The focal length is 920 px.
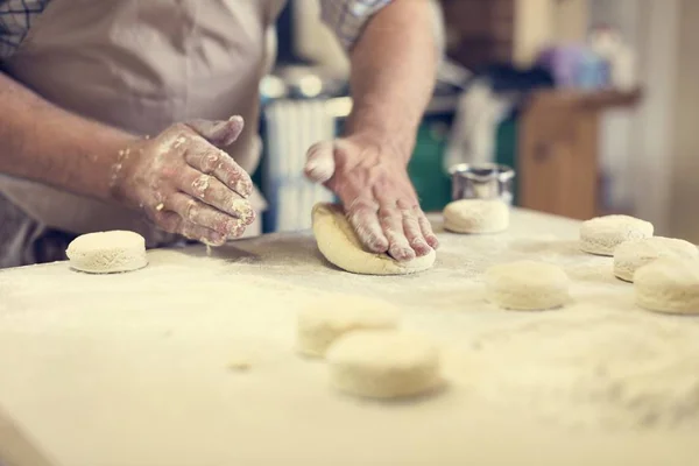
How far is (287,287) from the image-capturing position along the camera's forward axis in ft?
3.68

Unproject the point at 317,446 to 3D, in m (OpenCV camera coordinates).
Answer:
(-0.02, 0.16, 0.71)

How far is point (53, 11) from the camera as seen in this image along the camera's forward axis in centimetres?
141

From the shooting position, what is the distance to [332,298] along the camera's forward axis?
0.96 m

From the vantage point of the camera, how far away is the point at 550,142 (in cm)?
341

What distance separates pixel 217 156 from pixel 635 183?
3.67 m

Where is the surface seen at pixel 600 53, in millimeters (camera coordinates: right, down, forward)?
(1067, -765, 3924)

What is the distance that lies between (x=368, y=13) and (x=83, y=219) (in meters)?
0.62

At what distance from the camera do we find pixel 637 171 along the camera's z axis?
14.8 feet

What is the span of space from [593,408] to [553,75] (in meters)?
2.97

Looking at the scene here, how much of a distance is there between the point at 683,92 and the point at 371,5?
10.0ft

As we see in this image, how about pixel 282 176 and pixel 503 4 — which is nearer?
pixel 282 176

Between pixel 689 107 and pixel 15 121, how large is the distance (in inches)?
143

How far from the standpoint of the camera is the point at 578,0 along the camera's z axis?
13.5 ft

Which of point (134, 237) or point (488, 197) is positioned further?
point (488, 197)

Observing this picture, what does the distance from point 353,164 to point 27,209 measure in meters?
0.55

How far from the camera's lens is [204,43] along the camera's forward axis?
1515 millimetres

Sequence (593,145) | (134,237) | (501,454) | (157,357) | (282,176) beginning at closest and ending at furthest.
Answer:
(501,454) → (157,357) → (134,237) → (282,176) → (593,145)

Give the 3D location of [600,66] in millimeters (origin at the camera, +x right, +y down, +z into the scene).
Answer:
(1042, -689, 3832)

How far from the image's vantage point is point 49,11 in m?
1.41

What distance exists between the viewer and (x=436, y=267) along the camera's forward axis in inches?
47.8

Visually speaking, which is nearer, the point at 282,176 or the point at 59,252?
the point at 59,252

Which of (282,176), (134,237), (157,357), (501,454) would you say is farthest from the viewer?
(282,176)
